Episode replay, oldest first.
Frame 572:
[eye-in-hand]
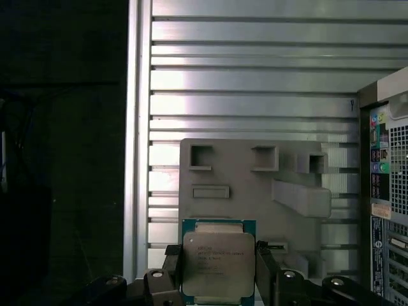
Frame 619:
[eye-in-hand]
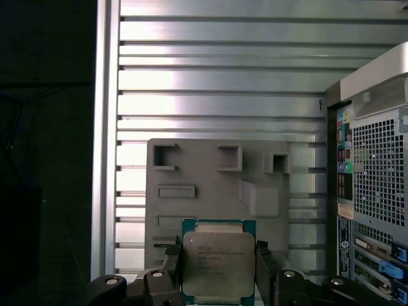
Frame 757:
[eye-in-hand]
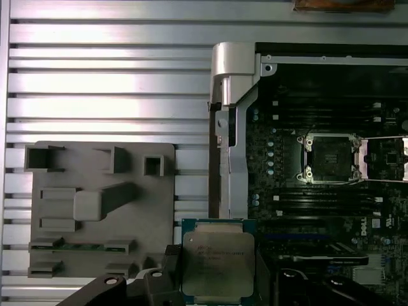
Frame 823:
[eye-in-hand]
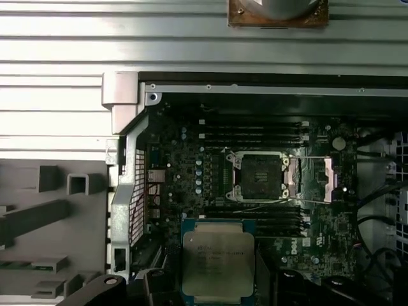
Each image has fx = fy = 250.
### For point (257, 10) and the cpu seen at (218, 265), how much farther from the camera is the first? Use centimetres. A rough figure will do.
Approximately 23 cm.

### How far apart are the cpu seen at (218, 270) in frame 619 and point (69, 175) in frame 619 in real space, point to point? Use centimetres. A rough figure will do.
About 128 cm apart.

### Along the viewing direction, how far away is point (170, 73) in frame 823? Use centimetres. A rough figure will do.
It's 23 cm away.

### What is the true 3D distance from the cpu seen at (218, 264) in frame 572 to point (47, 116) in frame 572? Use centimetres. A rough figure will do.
Looks like 137 cm.

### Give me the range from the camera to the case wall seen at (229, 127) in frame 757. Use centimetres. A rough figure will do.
Estimated at 24 cm.

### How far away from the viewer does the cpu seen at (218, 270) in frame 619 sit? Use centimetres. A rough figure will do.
It's 15 cm away.

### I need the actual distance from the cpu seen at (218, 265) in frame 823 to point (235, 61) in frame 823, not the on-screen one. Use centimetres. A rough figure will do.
roughly 33 cm

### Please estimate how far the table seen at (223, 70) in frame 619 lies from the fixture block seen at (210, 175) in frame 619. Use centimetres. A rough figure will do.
Roughly 17 cm in a straight line.

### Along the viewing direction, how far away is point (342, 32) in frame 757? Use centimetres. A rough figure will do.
It's about 40 cm away.

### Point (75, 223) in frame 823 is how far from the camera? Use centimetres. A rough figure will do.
It's about 39 cm away.

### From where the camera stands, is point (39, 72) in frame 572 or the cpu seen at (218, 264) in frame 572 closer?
It's the cpu seen at (218, 264) in frame 572.

